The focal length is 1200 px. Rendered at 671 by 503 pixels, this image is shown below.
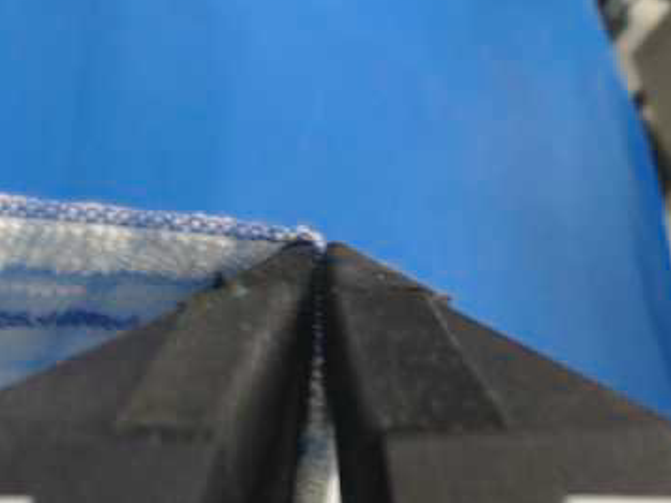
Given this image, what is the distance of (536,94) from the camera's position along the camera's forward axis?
452 mm

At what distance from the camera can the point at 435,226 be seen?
38.0 cm

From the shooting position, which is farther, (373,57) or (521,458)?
(373,57)

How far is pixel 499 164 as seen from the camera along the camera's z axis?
0.415 metres

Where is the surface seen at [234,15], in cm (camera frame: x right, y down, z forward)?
(-3.4, -8.0, 40.2)

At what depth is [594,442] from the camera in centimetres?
9.1

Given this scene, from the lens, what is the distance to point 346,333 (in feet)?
0.408

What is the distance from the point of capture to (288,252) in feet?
0.516

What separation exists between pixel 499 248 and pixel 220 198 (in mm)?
95

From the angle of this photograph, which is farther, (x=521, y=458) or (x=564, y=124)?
(x=564, y=124)

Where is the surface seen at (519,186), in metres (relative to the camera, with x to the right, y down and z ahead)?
(0.063, -0.022, 0.412)

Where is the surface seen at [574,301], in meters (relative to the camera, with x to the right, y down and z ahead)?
(0.077, 0.016, 0.387)

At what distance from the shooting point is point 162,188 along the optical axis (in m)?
0.340

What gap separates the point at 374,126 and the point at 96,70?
0.095 metres

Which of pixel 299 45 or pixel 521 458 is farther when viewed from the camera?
pixel 299 45

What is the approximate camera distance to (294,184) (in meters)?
0.364

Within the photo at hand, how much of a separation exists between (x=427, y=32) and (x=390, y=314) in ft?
1.092

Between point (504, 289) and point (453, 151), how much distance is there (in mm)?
58

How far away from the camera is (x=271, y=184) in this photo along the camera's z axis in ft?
1.181

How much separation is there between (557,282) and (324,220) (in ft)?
0.270
